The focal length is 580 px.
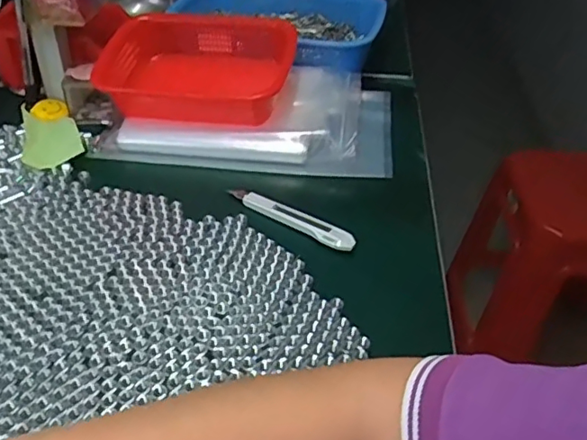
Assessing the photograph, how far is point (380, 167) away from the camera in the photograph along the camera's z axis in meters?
0.629

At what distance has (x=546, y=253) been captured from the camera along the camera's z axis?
3.299 ft

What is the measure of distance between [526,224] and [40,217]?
785mm

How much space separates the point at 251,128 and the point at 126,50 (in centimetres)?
20.0

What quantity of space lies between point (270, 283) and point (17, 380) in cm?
20.2

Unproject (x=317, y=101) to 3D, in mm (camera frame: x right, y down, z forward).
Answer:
(27, -136, 664)

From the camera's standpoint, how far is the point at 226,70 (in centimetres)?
72.1

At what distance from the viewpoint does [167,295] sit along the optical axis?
48.0 cm

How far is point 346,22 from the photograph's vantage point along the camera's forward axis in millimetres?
849

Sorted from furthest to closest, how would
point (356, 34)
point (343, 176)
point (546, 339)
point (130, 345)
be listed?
1. point (546, 339)
2. point (356, 34)
3. point (343, 176)
4. point (130, 345)

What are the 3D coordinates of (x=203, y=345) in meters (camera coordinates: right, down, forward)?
(-0.069, 0.095, 0.442)

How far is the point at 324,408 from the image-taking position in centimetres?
30.0

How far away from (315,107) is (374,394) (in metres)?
0.417

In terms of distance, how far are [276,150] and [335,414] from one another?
1.225 feet

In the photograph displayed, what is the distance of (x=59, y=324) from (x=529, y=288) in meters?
0.915

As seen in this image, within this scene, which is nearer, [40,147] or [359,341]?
[359,341]

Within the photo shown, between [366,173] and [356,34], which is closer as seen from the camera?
[366,173]

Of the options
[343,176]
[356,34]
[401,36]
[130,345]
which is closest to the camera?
[130,345]

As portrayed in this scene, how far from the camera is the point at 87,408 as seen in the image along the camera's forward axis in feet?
1.302

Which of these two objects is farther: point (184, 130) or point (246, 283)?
point (184, 130)

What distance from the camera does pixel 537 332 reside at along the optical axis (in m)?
1.223

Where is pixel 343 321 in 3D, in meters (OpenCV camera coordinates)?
(0.039, 0.080, 0.460)

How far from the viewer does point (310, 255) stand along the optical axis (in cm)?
53.1
